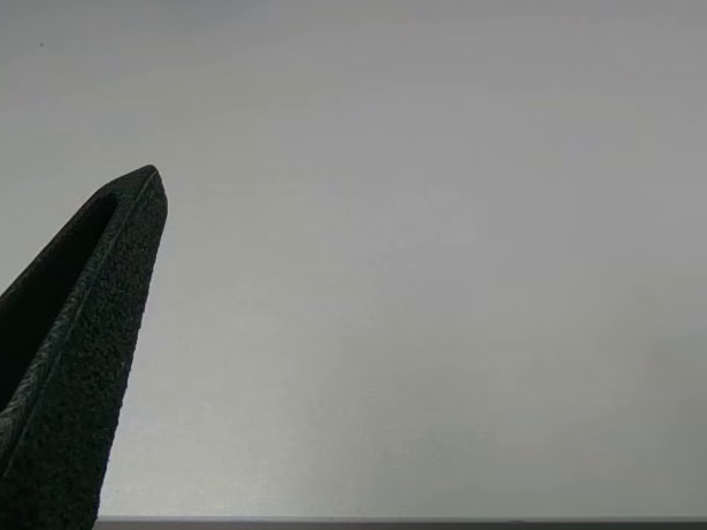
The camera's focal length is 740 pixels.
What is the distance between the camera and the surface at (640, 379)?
About 9.5 inches.
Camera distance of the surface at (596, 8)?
Approximately 16.4 inches.
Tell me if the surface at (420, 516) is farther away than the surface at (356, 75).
no
